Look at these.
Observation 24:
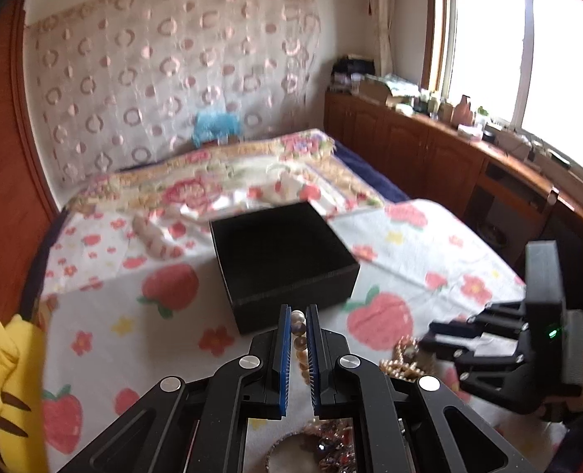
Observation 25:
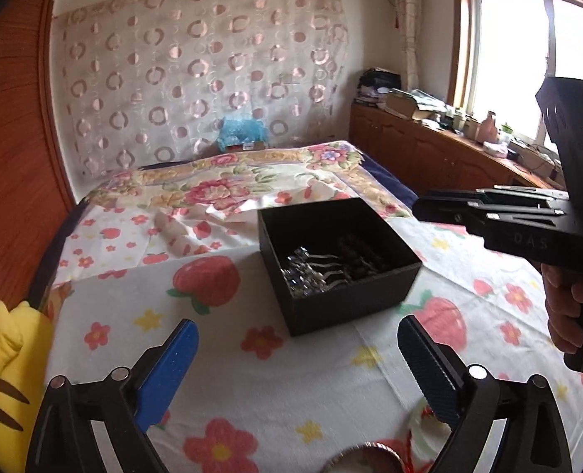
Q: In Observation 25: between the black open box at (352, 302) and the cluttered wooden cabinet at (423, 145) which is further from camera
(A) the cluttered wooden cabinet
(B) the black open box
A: A
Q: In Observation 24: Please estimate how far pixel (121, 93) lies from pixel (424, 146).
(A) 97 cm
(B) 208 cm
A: B
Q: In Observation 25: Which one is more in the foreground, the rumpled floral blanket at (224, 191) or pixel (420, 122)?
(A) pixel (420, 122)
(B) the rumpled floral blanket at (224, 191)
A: B
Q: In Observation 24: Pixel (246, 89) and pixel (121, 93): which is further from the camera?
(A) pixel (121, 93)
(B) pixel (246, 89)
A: B
